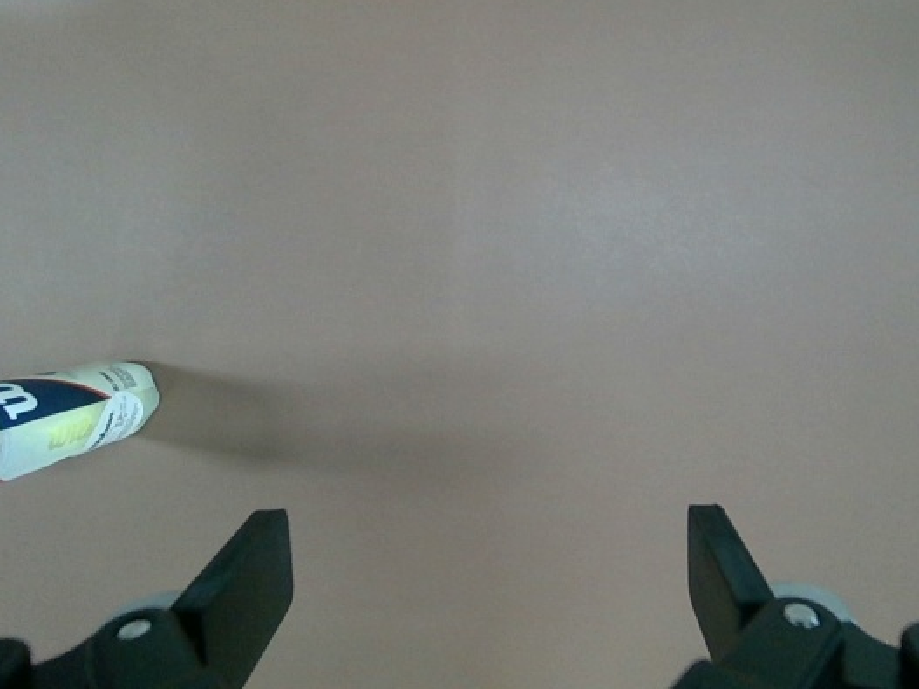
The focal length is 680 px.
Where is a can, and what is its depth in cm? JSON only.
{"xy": [60, 417], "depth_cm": 51.8}
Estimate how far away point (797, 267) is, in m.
0.651
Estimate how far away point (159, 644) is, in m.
0.100
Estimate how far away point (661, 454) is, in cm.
64.9
